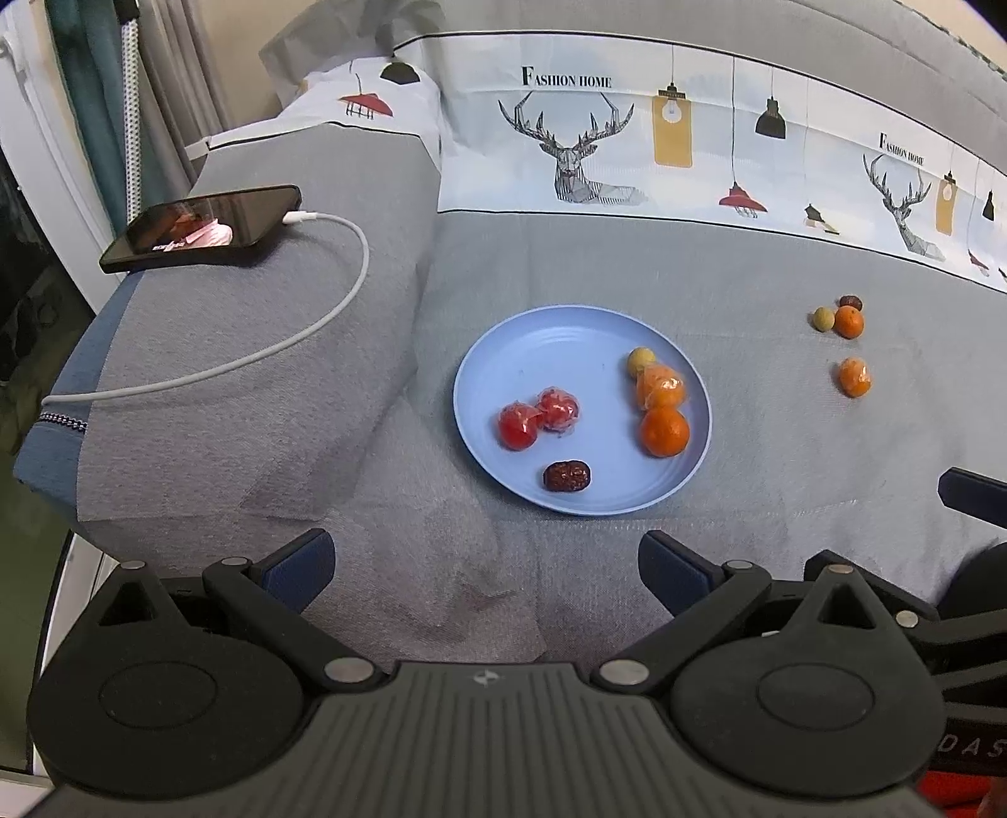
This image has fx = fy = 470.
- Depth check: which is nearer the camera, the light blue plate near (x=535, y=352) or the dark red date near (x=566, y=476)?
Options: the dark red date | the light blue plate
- the dark red date
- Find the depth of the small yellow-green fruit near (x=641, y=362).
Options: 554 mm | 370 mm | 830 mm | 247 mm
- 370 mm
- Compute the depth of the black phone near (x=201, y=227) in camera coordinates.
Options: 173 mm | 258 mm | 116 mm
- 258 mm
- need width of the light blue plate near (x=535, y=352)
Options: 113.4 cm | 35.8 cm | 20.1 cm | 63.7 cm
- 20.1 cm
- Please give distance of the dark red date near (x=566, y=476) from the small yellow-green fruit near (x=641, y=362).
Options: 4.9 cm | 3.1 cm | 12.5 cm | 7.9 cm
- 12.5 cm
